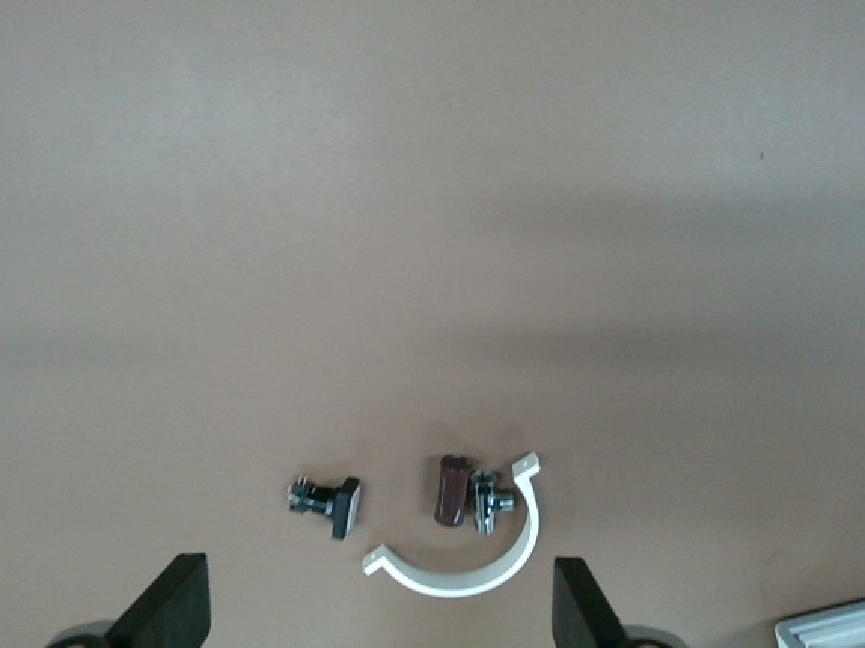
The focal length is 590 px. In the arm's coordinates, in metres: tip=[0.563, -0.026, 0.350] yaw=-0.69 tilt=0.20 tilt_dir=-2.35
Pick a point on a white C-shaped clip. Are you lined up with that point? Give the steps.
White C-shaped clip: pixel (467, 583)
Spot straight below the gripper: (412, 322)
Gap right in the image ~ 0.049 m
Gap up in the image ~ -0.263 m
Image right, in the arm's axes = (cos(yaw), sin(yaw)) = (cos(-0.69), sin(-0.69)) = (0.771, -0.637)
Image up, in the arm's axes = (-sin(yaw), cos(yaw)) = (0.637, 0.771)
Move = gap right * image right + gap up * image up = 0.049 * (0.771, -0.637) + (-0.263) * (0.637, 0.771) = (-0.130, -0.234) m
New position = tip + move = (0.563, -0.026) + (-0.130, -0.234) = (0.433, -0.260) m
Length of the move = sqrt((-0.130)**2 + (-0.234)**2) = 0.268 m
Lined up (within 0.02 m)? 0.268 >= 0.02, so no
